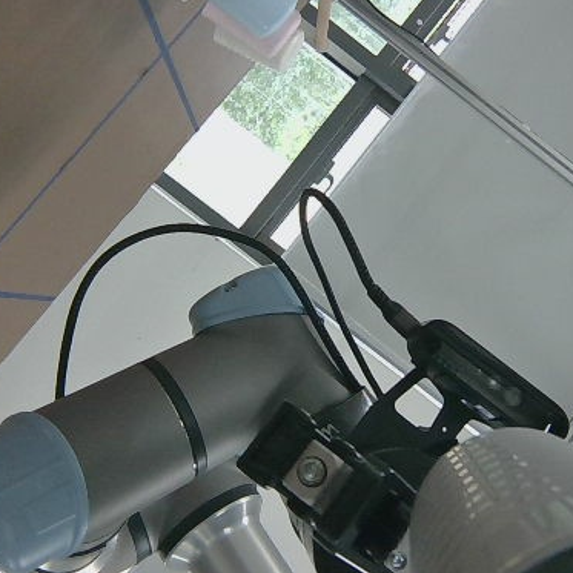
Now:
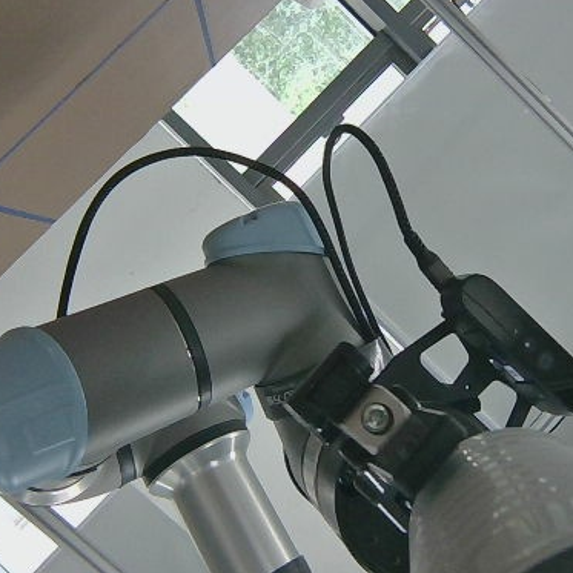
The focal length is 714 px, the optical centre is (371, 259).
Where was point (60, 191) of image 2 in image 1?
[57, 269]
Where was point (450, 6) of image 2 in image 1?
[422, 49]
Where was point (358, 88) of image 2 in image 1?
[347, 130]
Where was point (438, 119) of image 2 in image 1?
[427, 154]
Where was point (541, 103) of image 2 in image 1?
[521, 132]
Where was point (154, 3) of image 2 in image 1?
[130, 81]
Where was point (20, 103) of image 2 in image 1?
[7, 192]
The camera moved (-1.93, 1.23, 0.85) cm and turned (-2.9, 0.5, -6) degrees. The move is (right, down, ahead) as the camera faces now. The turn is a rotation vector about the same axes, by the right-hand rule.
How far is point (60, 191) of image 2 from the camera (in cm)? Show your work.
Match in image 1: (57, 269)
Lens distortion: small
Corrected for the turn = (57, 269) rotated by (2.9, -0.5, 6) degrees = (52, 199)
Shift in x = 52 - 60 = -8 px, too small to triangulate
Depth by eye ~ 113.6 cm
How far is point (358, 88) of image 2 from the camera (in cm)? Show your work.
Match in image 1: (347, 130)
Lens distortion: small
Corrected for the turn = (347, 130) rotated by (2.9, -0.5, 6) degrees = (356, 90)
Shift in x = 356 - 358 = -2 px, too small to triangulate
Depth by eye ~ 279.1 cm
